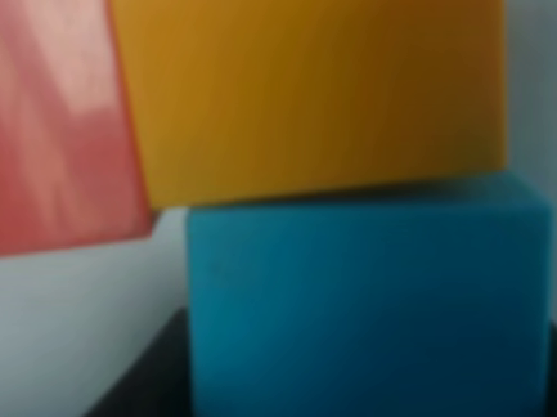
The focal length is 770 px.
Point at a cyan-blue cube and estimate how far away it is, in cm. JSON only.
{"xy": [369, 326], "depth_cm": 9.1}
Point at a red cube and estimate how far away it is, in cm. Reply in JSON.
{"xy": [9, 55], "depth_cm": 8.4}
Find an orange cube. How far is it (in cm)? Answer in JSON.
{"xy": [302, 16], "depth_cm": 8.3}
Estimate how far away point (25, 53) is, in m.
0.084
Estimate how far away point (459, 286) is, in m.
0.090
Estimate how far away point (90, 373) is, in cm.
12.2
